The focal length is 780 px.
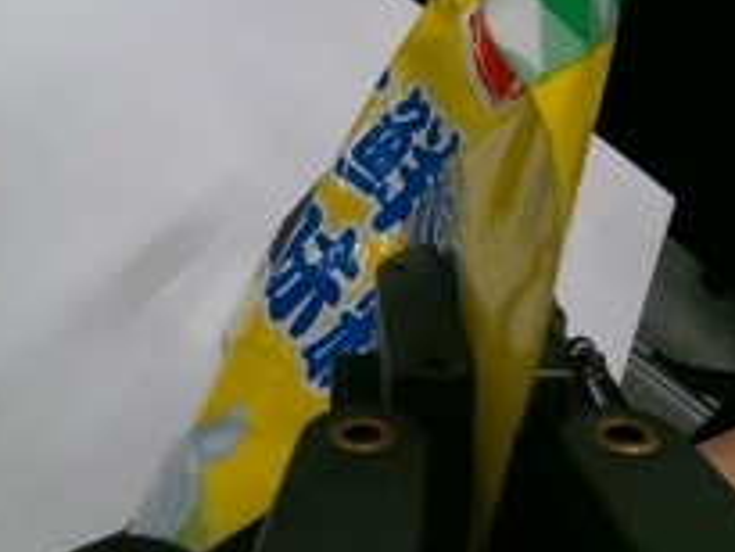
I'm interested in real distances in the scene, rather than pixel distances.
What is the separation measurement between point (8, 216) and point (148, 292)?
0.229ft

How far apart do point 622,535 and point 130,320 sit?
1.020ft

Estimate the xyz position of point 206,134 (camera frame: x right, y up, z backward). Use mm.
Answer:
(-89, 78, -433)

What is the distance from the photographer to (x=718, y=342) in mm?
1630

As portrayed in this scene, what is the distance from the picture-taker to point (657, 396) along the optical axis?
147.5cm

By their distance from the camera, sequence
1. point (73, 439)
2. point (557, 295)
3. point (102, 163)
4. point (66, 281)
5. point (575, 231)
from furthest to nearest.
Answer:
point (575, 231) > point (557, 295) > point (102, 163) > point (66, 281) > point (73, 439)

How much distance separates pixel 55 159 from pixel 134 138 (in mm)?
45

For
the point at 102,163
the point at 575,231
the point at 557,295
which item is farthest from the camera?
the point at 575,231

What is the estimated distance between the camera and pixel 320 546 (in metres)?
0.060

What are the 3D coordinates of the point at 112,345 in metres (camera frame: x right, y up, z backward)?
(-0.110, -0.030, -0.335)

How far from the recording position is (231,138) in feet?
1.440

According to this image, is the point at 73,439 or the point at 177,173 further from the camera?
the point at 177,173

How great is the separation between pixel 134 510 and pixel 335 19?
37.3 centimetres

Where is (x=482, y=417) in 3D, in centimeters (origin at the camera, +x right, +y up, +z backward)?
(1.2, -1.5, -8.4)

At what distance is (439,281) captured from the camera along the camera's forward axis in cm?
10.6

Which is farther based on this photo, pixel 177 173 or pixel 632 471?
pixel 177 173

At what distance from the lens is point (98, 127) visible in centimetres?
40.2

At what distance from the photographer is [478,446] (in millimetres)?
84

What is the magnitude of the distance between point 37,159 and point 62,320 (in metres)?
0.091

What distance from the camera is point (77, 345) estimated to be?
0.328m

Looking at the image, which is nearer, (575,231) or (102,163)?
(102,163)

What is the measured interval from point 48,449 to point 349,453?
262 millimetres

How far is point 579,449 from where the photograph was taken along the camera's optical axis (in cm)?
7.3
